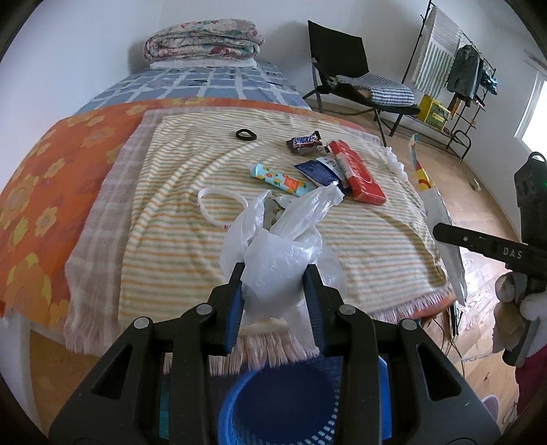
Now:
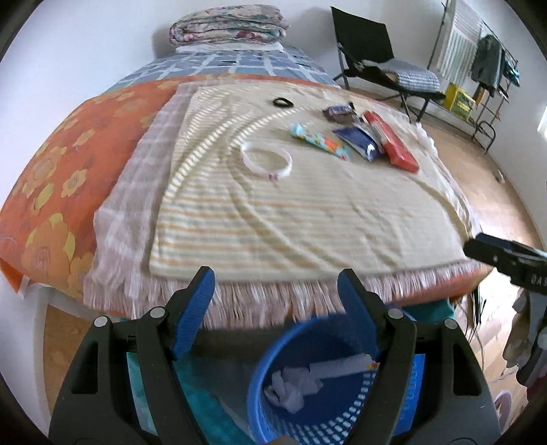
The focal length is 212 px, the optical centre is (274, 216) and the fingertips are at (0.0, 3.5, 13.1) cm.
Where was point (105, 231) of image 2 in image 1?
[76, 282]
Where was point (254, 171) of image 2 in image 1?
[210, 221]
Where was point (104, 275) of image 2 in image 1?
[80, 325]
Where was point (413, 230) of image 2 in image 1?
[373, 271]
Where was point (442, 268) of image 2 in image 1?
[404, 305]
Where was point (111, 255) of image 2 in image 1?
[84, 307]
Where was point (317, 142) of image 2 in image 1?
[276, 183]
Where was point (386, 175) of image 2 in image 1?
[348, 213]
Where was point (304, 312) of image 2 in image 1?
[258, 362]
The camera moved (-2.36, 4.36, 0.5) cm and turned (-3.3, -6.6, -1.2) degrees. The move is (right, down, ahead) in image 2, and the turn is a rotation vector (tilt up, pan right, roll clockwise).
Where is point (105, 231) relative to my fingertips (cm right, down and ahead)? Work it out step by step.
Same point in image 1: (76, 282)
Lens distortion: too large to triangulate
Estimated depth ≈ 16.1 cm
Right of the camera ≈ -17.0 cm
Down from the camera ≈ 1.6 cm
Offset = (right, down, depth) - fingertips = (-17.0, 1.6, 16.1) - (0.0, 3.5, 13.1) = (-17.0, -1.9, 3.0) cm
Would closing now pinch that exact spot? no
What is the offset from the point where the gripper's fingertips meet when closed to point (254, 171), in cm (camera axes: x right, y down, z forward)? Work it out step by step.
Same point in image 1: (210, 221)
Lens distortion: small
Corrected for the turn = (210, 221) rotated by (3.3, 6.6, 1.2) degrees = (236, 208)
Shift in y = 208 - 171 = 37 px
Pixels from centre = 208 - 216 = -8 px
Depth = (focal length · move down - pixels from centre · move ahead) / shift = (212 · 4.36 - (-8) · 0.5) / 37 = (924.32 - (-4)) / 37 = 928.32 / 37 = 25.1 cm
Right of the camera ≈ -2.5 cm
Down from the camera ≈ -5.4 cm
Offset = (right, down, depth) - fingertips = (-2.5, -5.4, 25.1) - (0.0, 3.5, 13.1) = (-2.5, -8.9, 12.0) cm
Would closing now pinch that exact spot? no
